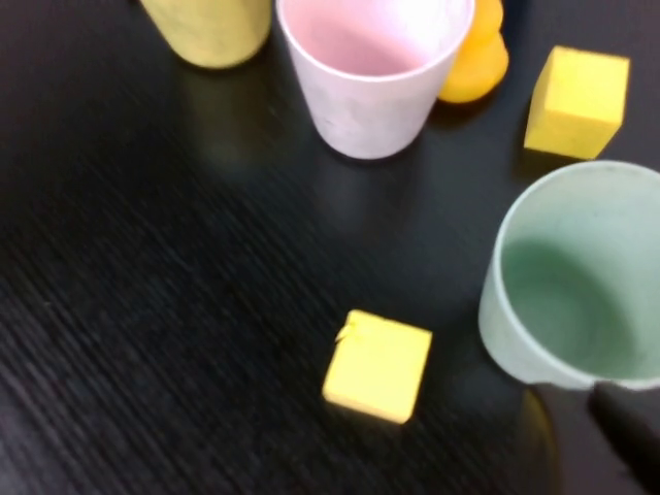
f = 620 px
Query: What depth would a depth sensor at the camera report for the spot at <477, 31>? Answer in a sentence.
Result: Measured from the camera, the spot at <477, 31> is 327 mm away.
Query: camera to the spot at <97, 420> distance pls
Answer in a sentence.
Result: The depth at the spot at <97, 420> is 295 mm.
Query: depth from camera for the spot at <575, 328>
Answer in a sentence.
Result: From the lens, the spot at <575, 328> is about 310 mm away.
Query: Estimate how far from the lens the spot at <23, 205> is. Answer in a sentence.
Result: The spot at <23, 205> appears at a camera distance of 339 mm.
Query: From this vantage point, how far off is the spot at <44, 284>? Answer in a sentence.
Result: From the lens, the spot at <44, 284> is about 322 mm away.
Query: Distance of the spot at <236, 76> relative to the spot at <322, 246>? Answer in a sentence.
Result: In the real scene, the spot at <322, 246> and the spot at <236, 76> are separated by 120 mm, point to point.
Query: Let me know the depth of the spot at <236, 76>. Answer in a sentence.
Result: The distance from the camera to the spot at <236, 76> is 369 mm.
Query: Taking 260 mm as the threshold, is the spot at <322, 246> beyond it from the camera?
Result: Yep.
